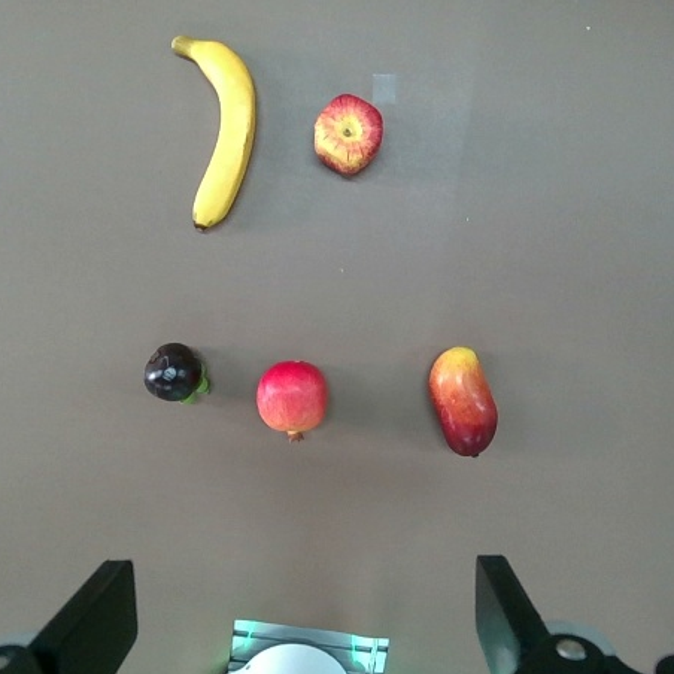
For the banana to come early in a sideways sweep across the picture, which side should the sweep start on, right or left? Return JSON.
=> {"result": "left"}
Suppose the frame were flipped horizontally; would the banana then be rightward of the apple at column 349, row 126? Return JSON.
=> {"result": "yes"}
